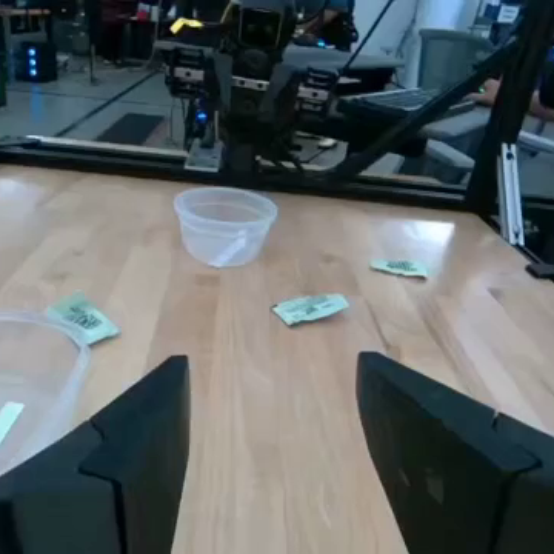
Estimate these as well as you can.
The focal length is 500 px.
To move the pale green packet at (71, 310) toward the frame edge it is already nearest, should the wrist yaw left or right?
A. right
B. left
A
After mirroring the image top-to-bottom, on which side of the gripper, right or left, would the pale green packet at (71, 310) sit?
A. left
B. right
A
